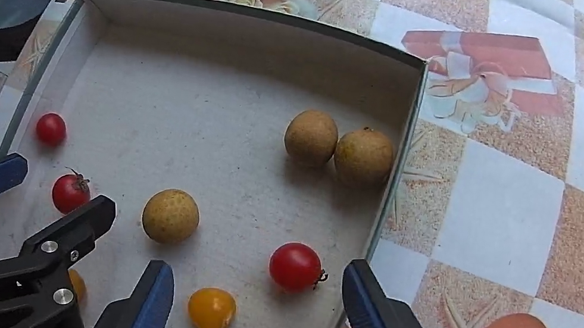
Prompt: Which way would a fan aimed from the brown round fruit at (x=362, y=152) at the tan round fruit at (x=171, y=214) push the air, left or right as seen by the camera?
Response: Left.

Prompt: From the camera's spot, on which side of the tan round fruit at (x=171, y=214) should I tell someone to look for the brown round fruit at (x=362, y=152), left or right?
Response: Right.

